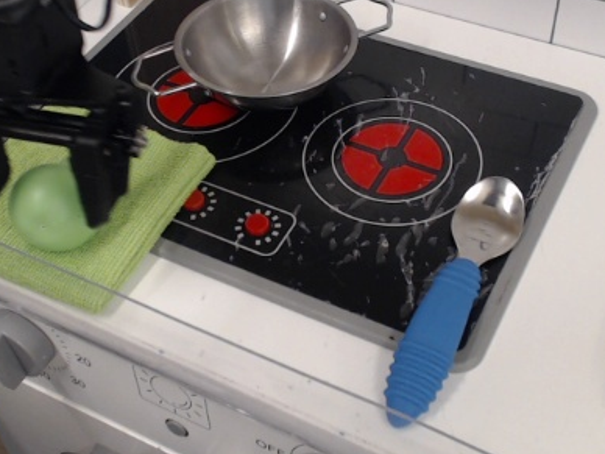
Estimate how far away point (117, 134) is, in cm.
38.0
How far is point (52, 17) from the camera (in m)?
0.373
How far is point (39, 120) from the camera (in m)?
0.388
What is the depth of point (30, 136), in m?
0.392
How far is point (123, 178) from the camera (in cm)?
41.5
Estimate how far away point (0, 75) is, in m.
0.366
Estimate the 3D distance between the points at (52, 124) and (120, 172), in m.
0.040
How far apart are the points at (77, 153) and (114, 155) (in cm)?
1.5
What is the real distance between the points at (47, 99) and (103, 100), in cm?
2.2
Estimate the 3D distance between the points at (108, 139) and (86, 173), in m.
0.018
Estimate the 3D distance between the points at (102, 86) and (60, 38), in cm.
2.8
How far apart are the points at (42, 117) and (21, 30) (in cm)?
4.8
